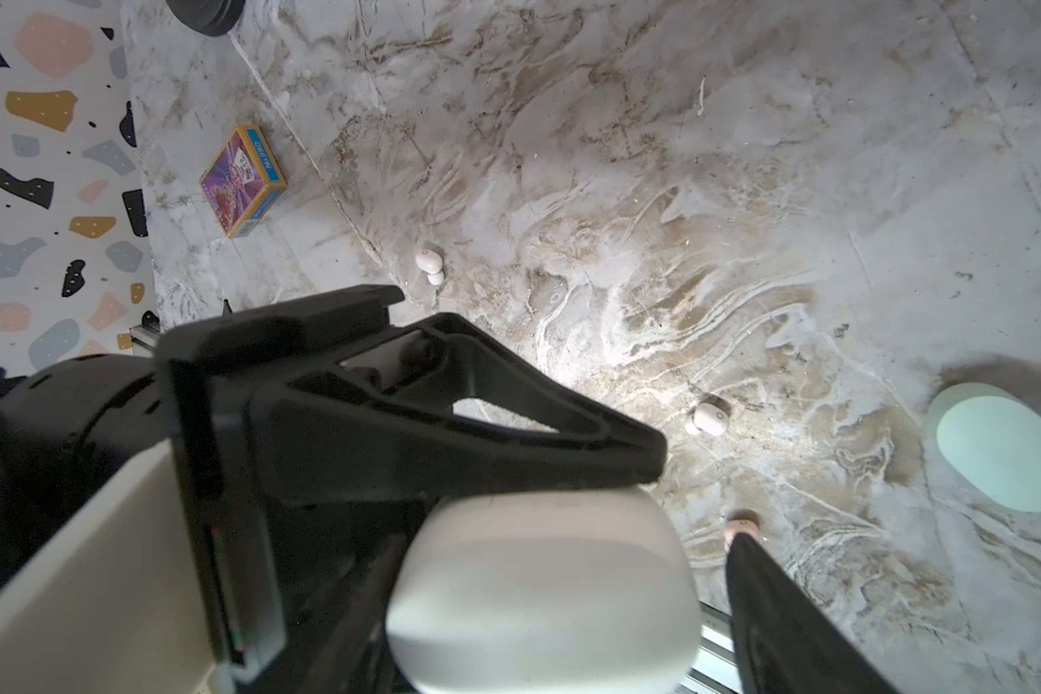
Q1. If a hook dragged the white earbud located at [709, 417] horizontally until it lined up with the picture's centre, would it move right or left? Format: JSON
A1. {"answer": "left"}

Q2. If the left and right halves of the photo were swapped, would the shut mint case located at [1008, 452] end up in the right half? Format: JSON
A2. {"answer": "no"}

